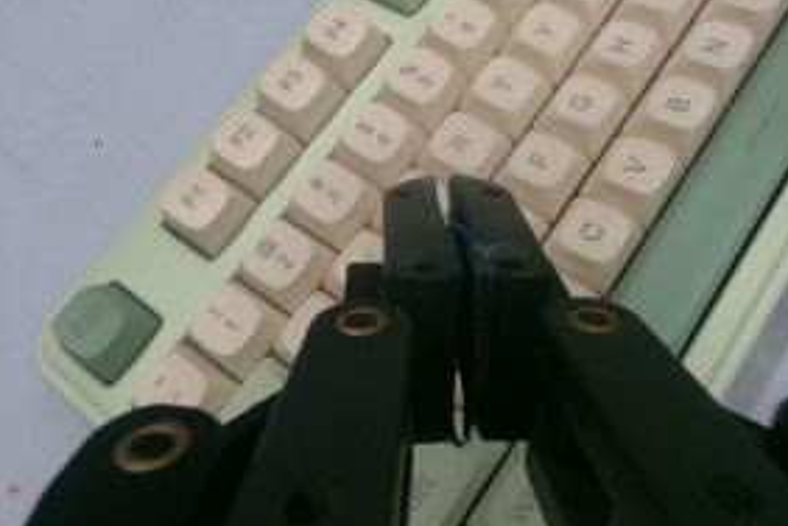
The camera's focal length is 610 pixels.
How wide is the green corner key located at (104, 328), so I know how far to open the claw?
2.0 cm
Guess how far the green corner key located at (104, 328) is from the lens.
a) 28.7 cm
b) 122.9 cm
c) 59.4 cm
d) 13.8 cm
d
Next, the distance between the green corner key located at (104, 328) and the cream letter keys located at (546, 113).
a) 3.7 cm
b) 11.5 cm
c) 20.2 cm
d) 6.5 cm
b
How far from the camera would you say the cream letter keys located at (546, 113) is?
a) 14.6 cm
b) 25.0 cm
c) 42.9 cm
a
